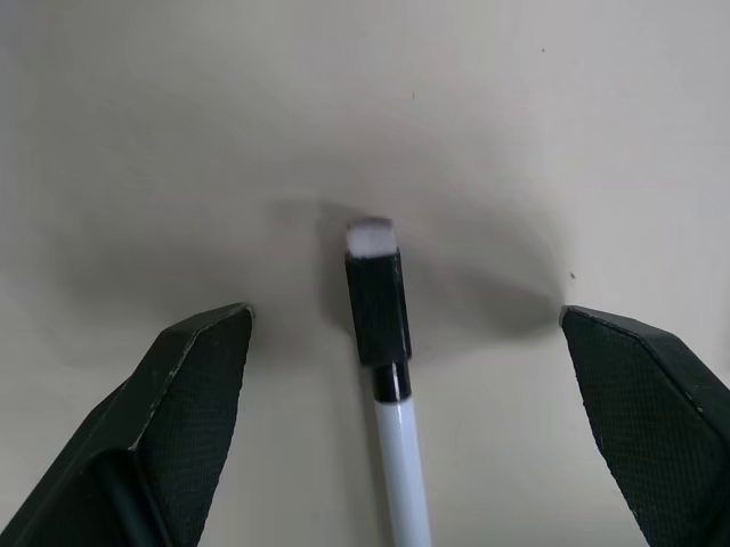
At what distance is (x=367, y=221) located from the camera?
3.64 inches

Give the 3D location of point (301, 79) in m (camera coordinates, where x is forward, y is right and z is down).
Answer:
(0.086, -0.012, -0.039)

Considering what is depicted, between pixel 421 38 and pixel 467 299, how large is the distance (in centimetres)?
5.4

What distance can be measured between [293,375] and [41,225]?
0.06 metres

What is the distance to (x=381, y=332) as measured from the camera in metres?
0.10

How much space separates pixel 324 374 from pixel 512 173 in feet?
0.19

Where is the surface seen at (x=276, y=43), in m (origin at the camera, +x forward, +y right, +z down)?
(0.084, -0.017, -0.045)

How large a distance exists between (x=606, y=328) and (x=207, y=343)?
7.1 cm

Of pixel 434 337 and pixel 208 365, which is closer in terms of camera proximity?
pixel 208 365

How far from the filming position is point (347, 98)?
0.09 meters

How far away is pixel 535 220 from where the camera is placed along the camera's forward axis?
0.10m

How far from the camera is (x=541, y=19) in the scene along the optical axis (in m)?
0.09

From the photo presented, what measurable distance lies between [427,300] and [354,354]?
2.0cm

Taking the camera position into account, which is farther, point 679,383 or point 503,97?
point 503,97

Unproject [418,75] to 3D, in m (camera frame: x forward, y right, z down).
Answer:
(0.087, 0.010, -0.040)

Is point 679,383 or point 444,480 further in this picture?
point 444,480

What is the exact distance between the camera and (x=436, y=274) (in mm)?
96

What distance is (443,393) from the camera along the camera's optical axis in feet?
0.33

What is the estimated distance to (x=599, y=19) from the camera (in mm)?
86

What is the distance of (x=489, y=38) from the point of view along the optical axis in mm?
86

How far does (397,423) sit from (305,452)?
0.02 m
